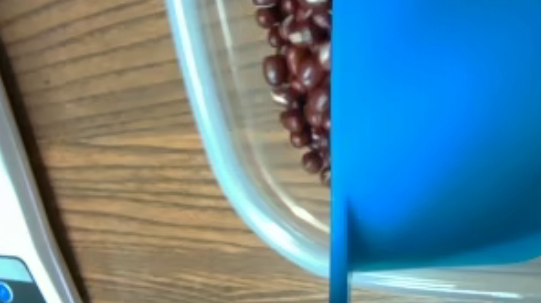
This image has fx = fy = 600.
**How long would a straight line from the point at column 172, row 198 to the point at column 320, row 86 be?
A. 13.0 cm B. 8.9 cm**
A.

**How long would a straight line from the point at column 2, row 240 to the point at column 265, row 17 be?
A. 20.2 cm B. 5.9 cm C. 10.9 cm D. 37.4 cm**
A.

**How long would a straight line from the point at column 260, row 15 to the point at column 196, row 37 be?
A. 2.1 cm B. 1.0 cm**
A.

**Relative to the camera, is the point at column 2, row 240 farther off than the point at column 260, row 15?
A. No B. Yes**
B.

**Who is nearer to the camera, the point at column 196, row 37 or the point at column 172, row 198?
A. the point at column 172, row 198 B. the point at column 196, row 37**
B.

